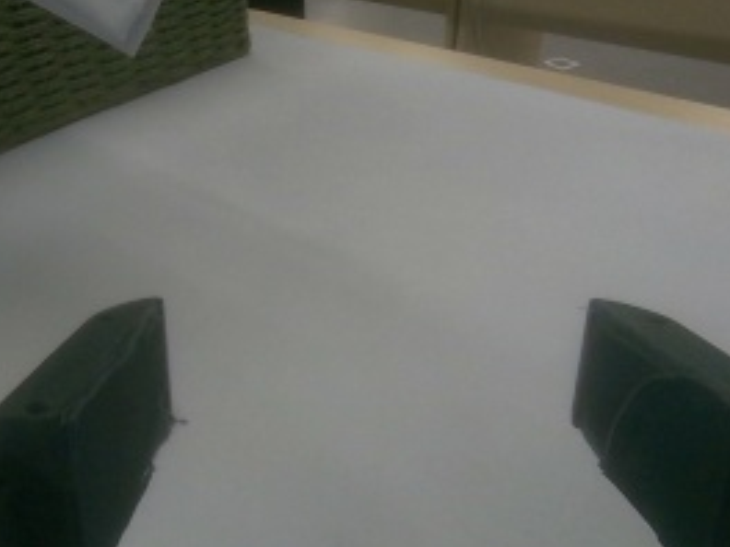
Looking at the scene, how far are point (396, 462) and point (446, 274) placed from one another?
106mm

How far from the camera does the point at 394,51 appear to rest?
1.858ft

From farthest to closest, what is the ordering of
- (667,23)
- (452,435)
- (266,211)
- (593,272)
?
(667,23) > (266,211) > (593,272) > (452,435)

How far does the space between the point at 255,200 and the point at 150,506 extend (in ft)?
0.613

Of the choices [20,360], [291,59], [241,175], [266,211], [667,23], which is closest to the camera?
[20,360]

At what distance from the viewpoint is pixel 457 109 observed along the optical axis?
0.429m

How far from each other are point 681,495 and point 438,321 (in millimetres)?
181

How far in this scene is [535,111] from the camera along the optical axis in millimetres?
426

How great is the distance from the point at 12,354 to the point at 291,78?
32.0 centimetres

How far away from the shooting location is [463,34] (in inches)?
74.40

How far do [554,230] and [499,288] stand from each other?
0.058 metres

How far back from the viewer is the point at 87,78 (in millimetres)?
407

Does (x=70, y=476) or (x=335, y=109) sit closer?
(x=70, y=476)

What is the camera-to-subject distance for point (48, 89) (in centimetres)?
38.8

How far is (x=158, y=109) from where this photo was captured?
431 mm

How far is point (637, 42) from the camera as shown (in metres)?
1.611

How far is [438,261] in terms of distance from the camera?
29.0cm

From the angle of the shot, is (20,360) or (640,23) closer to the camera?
(20,360)

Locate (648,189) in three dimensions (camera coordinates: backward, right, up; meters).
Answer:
(-0.343, 0.155, 0.046)

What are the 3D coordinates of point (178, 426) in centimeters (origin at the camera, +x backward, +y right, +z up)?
(-21.0, -6.7, -5.5)

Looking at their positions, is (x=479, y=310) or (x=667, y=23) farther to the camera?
(x=667, y=23)

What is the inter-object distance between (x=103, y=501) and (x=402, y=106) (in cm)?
39.5

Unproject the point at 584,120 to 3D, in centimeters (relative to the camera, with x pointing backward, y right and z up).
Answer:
(-41.4, 14.5, 10.2)
